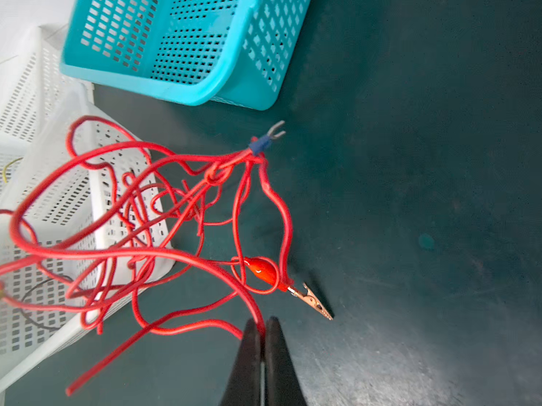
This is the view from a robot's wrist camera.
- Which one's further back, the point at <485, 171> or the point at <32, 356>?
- The point at <32, 356>, by depth.
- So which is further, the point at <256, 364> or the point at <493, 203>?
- the point at <493, 203>
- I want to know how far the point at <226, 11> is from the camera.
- Roughly 321 mm from the viewpoint.
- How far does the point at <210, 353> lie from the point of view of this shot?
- Maybe 263 mm.
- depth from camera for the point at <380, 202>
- The depth is 200 mm.
